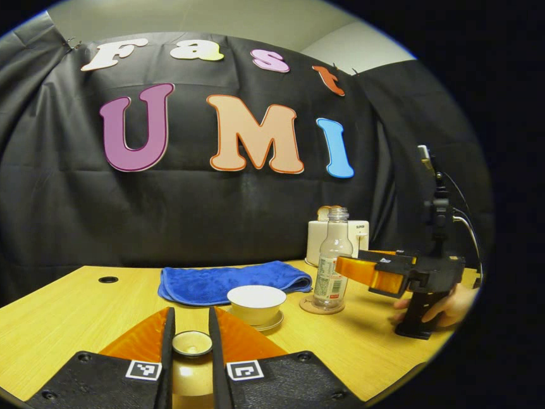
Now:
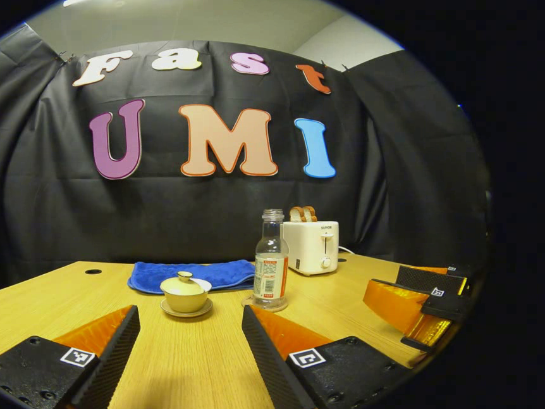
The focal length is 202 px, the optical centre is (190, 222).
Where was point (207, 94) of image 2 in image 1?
[232, 86]
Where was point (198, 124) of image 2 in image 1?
[228, 115]
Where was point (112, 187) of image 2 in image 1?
[126, 181]
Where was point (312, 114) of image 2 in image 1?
[331, 114]
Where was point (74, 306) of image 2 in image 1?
[107, 332]
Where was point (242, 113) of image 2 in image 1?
[269, 108]
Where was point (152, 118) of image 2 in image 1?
[176, 106]
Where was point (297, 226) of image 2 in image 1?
[327, 225]
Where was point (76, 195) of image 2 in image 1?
[83, 189]
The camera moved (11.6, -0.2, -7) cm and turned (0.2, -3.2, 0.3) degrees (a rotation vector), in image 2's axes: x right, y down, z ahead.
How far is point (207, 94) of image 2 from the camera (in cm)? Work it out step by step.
In image 1: (232, 86)
Lens distortion: too large to triangulate
Depth ~ 63.6 cm
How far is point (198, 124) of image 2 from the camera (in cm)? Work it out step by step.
In image 1: (228, 115)
Lens distortion: too large to triangulate
Depth ~ 63.1 cm
